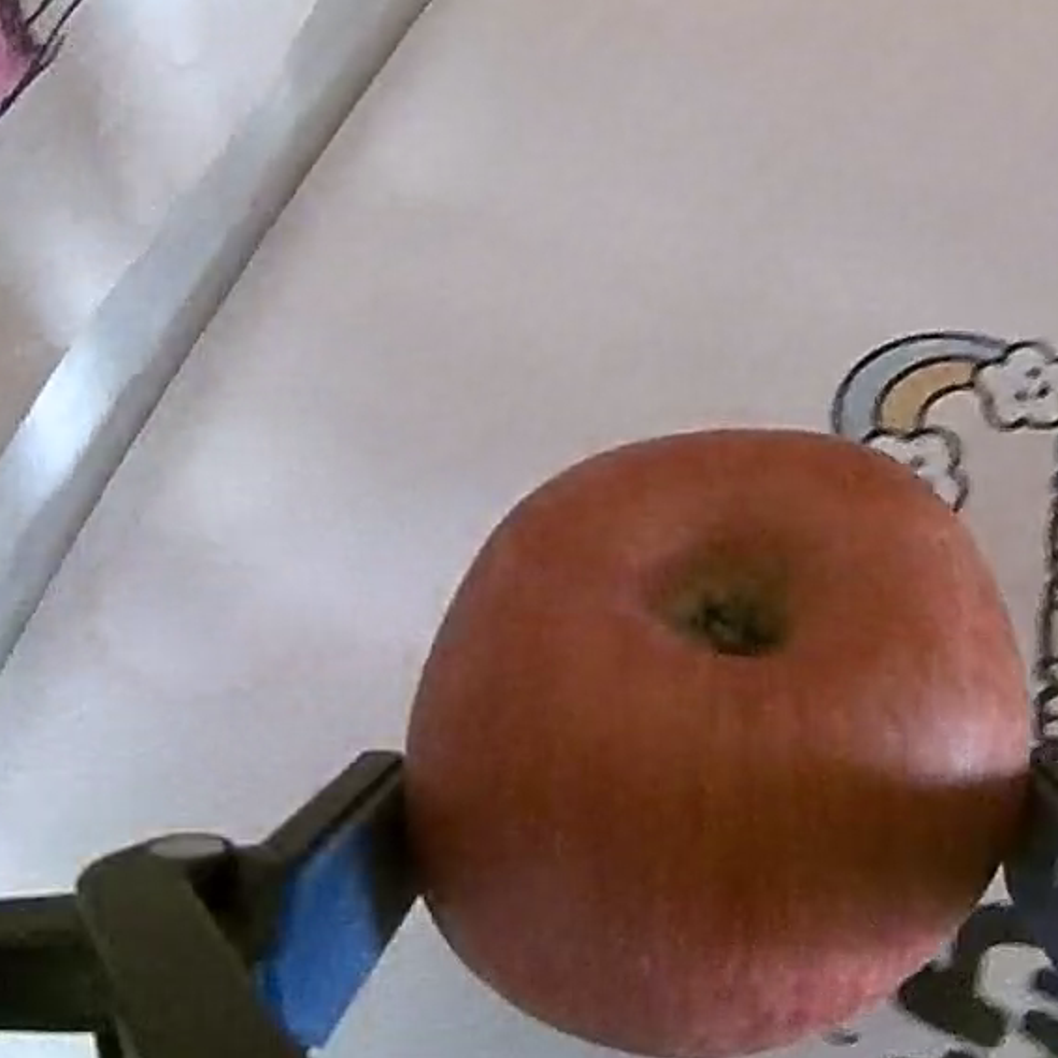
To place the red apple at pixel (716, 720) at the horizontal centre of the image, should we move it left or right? left
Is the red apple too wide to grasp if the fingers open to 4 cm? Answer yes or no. yes
